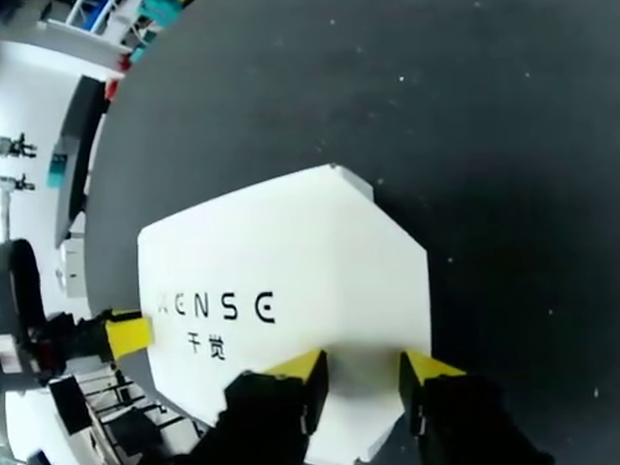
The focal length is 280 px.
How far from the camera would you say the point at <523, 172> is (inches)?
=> 4.1
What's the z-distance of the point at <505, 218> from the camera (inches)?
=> 4.3
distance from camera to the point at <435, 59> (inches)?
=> 5.2
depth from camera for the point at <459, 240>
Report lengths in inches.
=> 4.8
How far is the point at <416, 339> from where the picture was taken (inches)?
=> 4.1
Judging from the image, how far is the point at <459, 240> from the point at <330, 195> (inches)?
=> 2.6
